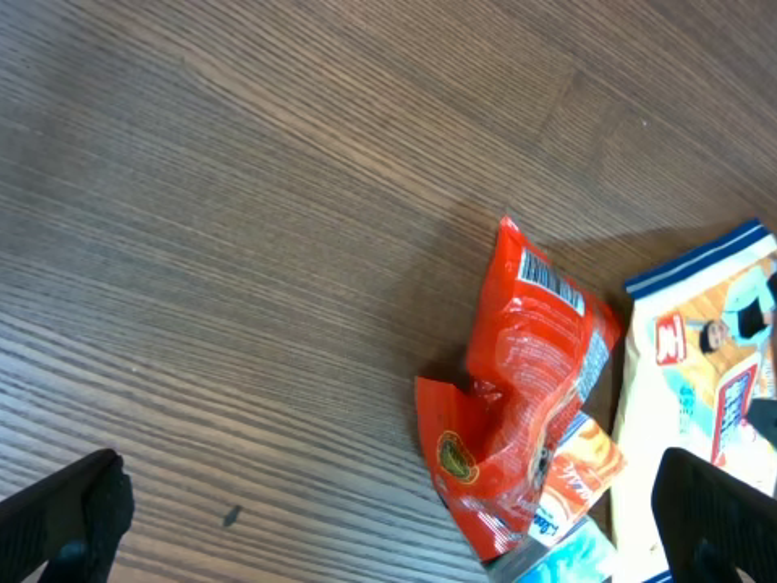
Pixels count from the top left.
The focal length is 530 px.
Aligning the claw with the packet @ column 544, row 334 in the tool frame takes 7.0 centimetres to the right and 5.1 centimetres down.
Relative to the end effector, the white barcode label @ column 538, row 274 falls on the right.
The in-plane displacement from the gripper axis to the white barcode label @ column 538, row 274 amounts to 6.9 centimetres to the right and 3.0 centimetres down.
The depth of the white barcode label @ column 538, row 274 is 25.0 centimetres.
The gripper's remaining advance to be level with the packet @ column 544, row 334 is 13.8 centimetres.
